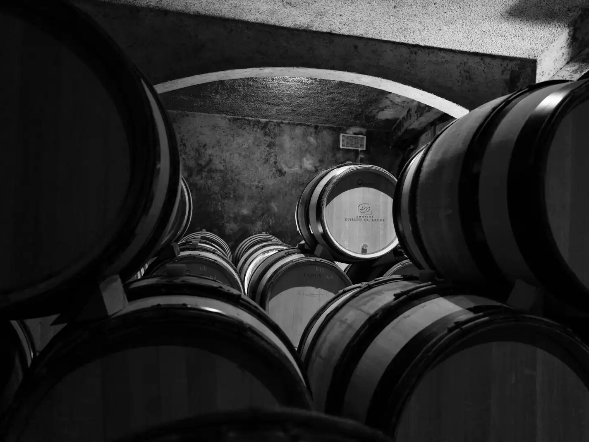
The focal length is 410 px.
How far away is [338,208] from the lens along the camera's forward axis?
387cm

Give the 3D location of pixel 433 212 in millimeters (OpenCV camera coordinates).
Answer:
(489, -31, 1432)

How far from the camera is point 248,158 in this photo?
9.59 m

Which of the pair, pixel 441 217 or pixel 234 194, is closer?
pixel 441 217

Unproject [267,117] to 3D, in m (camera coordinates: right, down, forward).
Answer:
(-0.61, -2.39, 9.53)

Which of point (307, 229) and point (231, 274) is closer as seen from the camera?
point (231, 274)

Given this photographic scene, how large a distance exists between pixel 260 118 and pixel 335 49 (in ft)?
17.5

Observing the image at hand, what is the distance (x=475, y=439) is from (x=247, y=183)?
28.7ft

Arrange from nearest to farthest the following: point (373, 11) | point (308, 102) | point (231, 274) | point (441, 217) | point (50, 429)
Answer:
point (50, 429), point (441, 217), point (231, 274), point (373, 11), point (308, 102)

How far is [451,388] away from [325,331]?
54 cm

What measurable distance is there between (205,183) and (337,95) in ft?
11.6

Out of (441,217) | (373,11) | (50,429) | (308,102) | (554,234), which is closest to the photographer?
(50,429)

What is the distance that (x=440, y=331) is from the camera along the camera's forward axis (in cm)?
107

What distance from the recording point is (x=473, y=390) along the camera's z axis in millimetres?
1116

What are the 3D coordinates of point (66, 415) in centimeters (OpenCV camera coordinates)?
(-50, 43, 92)

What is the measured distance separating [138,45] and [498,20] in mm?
3544

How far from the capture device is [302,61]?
4.38m

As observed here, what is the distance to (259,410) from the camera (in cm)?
50

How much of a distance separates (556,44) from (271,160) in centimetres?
629

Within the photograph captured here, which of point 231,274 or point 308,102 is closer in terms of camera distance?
point 231,274

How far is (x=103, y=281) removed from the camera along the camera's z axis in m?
0.98

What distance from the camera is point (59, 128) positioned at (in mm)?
982

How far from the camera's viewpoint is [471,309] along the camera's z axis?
3.69 feet
